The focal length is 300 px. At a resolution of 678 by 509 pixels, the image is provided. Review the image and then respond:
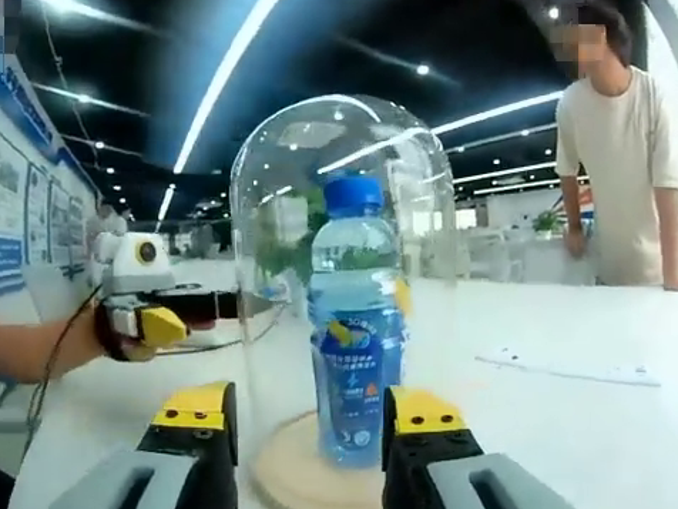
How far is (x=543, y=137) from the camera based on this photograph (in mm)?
3947

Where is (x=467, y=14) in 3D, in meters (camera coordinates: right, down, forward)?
(1.266, -2.171, 1.944)

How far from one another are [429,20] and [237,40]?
1.75 metres

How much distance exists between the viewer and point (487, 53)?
242.3 cm

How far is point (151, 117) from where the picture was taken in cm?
312.8

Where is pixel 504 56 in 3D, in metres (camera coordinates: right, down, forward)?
(1.890, -2.117, 2.412)

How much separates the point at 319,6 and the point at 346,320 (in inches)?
110.04

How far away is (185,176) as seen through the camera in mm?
5056

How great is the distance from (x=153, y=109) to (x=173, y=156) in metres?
1.41

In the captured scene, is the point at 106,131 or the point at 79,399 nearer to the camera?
the point at 79,399

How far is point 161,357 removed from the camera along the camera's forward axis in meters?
0.44

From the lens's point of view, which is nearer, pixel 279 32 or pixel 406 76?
pixel 279 32

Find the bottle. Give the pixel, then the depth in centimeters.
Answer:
(355, 347), 17.7 centimeters

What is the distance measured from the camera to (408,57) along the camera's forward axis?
104.61 inches

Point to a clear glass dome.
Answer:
(285, 204)

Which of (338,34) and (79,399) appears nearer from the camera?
(79,399)

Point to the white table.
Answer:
(584, 446)

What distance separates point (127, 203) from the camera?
4868mm

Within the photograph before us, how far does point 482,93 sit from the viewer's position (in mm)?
3157

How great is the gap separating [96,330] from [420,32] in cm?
319.7
